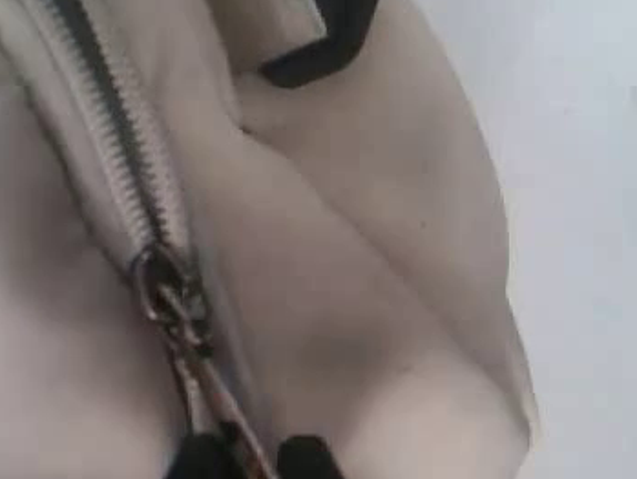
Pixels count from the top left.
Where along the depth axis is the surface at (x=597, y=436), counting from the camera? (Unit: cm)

34.4 cm

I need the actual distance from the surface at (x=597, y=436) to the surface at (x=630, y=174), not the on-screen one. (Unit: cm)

10.7 cm

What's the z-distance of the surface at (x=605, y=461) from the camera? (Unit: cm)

34.2 cm

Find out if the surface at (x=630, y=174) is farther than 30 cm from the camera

yes

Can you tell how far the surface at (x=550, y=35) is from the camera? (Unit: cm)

38.3 cm

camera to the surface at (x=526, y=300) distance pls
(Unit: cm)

34.9 cm

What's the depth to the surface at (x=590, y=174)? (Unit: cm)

37.2 cm

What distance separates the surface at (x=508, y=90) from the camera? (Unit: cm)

37.0 cm

